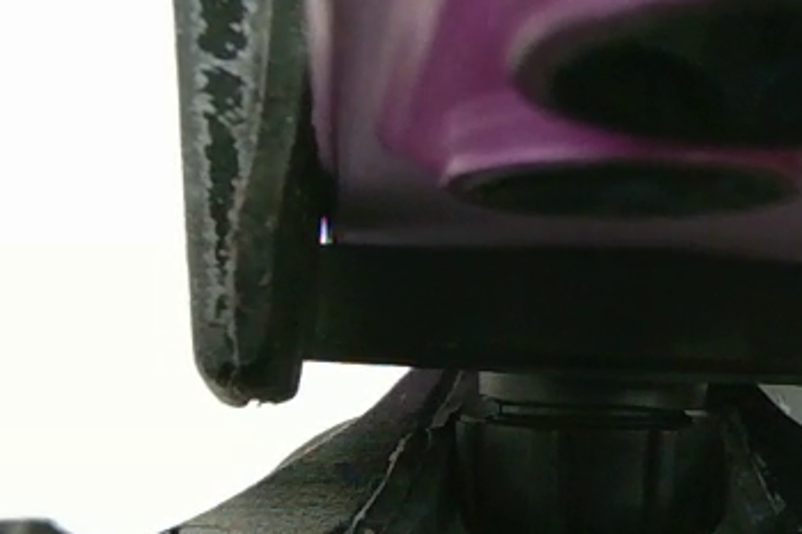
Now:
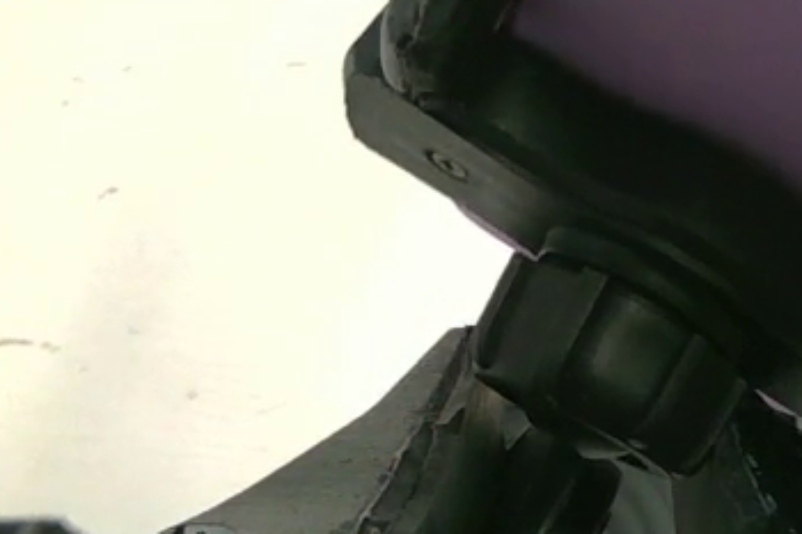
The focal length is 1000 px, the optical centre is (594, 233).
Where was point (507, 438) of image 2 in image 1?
moved
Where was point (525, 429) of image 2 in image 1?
moved
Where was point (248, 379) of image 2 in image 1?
out of view
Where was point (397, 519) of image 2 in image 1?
on the gripper
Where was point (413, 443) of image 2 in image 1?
on the gripper
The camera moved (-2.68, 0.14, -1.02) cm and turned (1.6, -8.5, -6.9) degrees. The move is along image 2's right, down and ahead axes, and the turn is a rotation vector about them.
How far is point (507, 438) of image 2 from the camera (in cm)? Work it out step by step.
In image 1: it moved, so can't triangulate
Estimated depth ≈ 11.4 cm
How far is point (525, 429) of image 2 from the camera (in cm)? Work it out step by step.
In image 1: it moved, so can't triangulate
Estimated depth ≈ 11.4 cm
